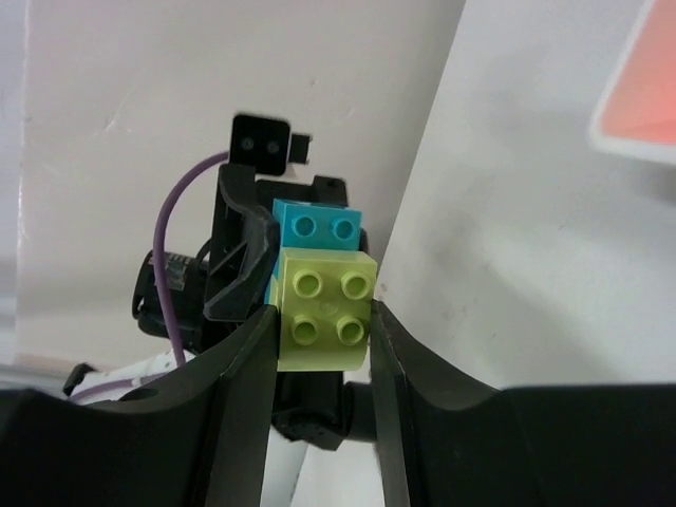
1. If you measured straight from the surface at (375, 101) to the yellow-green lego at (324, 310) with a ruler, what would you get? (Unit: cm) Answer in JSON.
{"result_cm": 56.6}
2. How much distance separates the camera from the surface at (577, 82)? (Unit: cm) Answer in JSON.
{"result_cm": 29.6}
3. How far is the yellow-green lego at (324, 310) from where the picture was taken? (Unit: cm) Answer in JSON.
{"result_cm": 14.0}
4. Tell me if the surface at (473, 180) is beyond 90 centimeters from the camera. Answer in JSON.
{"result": false}
